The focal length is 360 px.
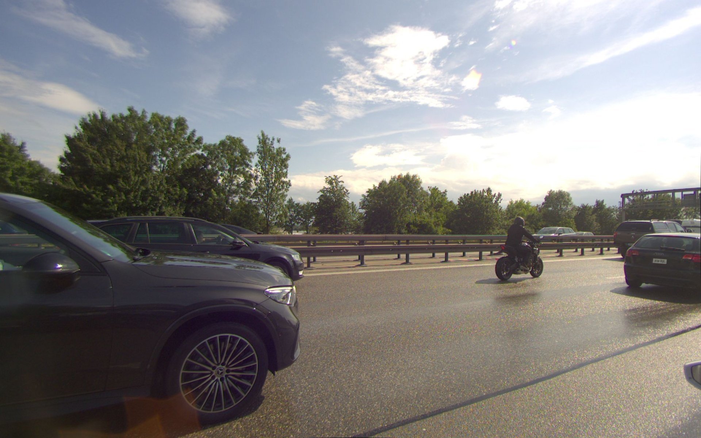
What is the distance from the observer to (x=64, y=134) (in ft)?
107

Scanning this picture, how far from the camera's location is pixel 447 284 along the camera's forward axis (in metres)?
8.51

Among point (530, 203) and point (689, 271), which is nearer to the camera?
point (689, 271)

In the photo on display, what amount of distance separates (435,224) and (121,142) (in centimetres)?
3583

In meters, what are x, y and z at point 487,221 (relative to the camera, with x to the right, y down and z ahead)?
(19.17, -0.03, 51.08)

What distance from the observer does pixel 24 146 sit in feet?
90.3

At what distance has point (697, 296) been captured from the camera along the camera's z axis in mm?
7724

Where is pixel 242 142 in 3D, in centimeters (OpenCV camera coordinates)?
(-1175, -804, 3816)

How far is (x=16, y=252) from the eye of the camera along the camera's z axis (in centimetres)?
226

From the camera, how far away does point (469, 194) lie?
2057 inches

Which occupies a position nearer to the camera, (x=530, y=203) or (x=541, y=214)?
(x=541, y=214)

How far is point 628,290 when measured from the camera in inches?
322

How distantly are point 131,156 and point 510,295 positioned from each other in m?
31.3

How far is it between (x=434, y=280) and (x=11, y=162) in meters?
31.9

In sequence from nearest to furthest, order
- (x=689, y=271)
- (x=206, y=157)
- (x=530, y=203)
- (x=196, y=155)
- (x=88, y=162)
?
(x=689, y=271) → (x=88, y=162) → (x=196, y=155) → (x=206, y=157) → (x=530, y=203)

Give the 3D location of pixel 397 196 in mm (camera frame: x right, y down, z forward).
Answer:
(5384, -2973, 43692)

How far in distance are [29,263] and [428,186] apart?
65.9 metres

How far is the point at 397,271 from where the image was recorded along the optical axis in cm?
1044

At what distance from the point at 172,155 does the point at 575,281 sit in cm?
3875

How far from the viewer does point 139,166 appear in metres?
29.0

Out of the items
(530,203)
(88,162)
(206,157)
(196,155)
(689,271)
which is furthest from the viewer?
(530,203)

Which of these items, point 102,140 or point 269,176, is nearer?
point 102,140

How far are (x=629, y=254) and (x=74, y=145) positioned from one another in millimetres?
39996
